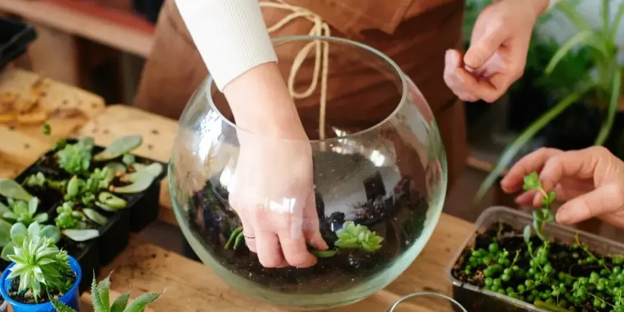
the glass fishbowl terrarium near (344, 176) physical width - 26 cm
estimated depth of the glass fishbowl terrarium near (344, 176) - 98 cm
